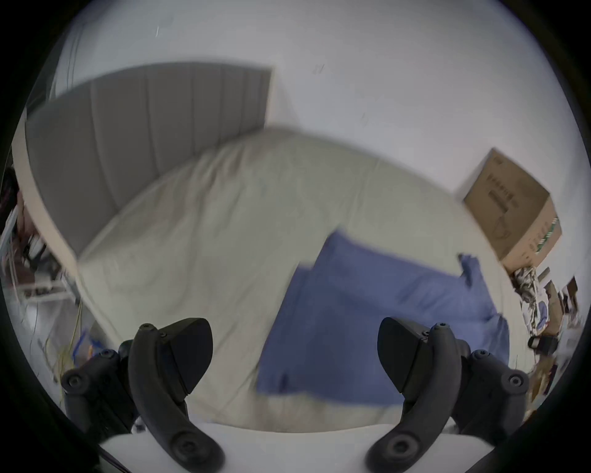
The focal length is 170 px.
<question>How far away from the viewer does the spot at pixel (245, 329) sit in m? Just the number.</question>
<answer>0.201</answer>
<question>How far is the spot at pixel (318, 218) from where the picture was taken in m? Just the number.</question>
<answer>0.372</answer>
<question>need distance the spot at pixel (252, 159) to the spot at pixel (394, 284)
Measure in m. Just the number.</question>
<answer>0.519</answer>
